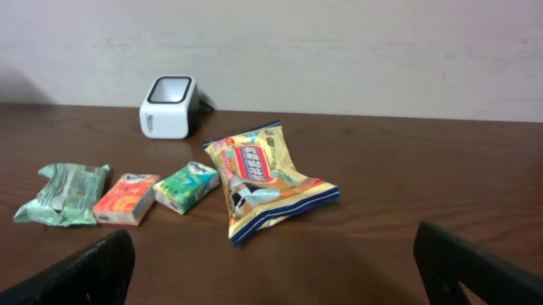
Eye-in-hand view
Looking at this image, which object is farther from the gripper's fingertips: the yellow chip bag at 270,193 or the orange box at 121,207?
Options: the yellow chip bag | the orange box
the orange box
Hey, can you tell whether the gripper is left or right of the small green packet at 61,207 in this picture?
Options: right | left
right
